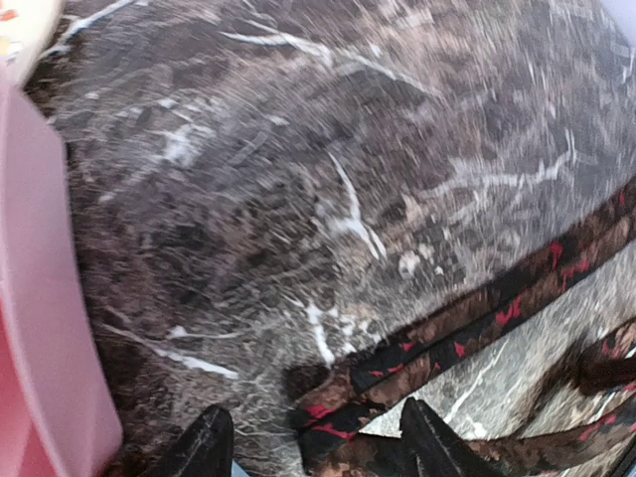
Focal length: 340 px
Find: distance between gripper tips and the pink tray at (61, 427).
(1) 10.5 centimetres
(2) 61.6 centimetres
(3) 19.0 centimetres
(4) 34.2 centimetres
1
